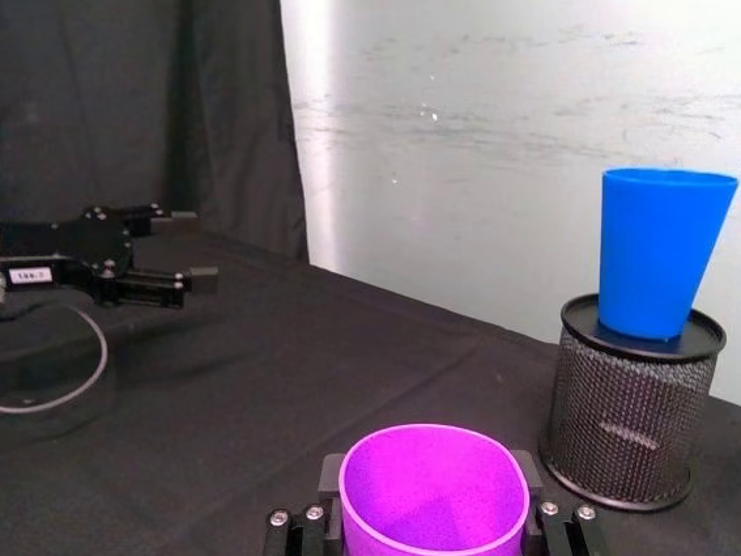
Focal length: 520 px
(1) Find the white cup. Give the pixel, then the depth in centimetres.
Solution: I can't see the white cup here.
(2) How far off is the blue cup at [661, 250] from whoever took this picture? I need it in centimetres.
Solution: 24.7 cm
